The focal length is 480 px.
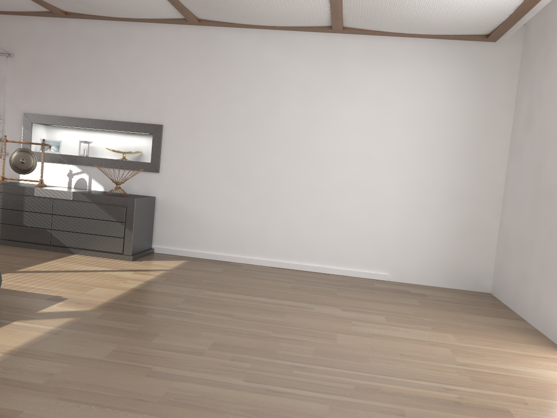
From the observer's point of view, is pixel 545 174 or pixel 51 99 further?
pixel 51 99

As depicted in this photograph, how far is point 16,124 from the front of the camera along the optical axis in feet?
17.6

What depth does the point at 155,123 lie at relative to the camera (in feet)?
16.8

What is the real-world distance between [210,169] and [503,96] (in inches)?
118

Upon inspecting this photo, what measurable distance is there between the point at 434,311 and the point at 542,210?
1.14 meters

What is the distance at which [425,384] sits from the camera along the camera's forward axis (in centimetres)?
240

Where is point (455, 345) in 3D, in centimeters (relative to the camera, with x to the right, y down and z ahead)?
(111, 86, 304)

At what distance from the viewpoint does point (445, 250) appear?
189 inches

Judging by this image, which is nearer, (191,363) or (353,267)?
(191,363)

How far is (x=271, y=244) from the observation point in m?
5.04

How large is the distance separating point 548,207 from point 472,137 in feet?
4.16

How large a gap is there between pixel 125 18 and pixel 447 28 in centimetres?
307

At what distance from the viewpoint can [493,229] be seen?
473 cm

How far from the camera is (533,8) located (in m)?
3.66

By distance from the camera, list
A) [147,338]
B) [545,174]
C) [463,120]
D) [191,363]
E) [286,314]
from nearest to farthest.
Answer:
[191,363], [147,338], [286,314], [545,174], [463,120]

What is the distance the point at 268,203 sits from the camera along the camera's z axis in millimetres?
5019

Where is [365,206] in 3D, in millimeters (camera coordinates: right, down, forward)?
(884, -30, 4882)

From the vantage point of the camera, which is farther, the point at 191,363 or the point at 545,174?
the point at 545,174

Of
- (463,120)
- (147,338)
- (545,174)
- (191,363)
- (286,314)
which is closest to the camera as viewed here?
(191,363)

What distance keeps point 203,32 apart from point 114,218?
2.11 metres

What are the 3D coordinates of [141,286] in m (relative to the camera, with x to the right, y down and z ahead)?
(-1.07, 0.60, 3.77)

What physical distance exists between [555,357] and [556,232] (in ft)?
3.07

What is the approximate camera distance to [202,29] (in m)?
5.01
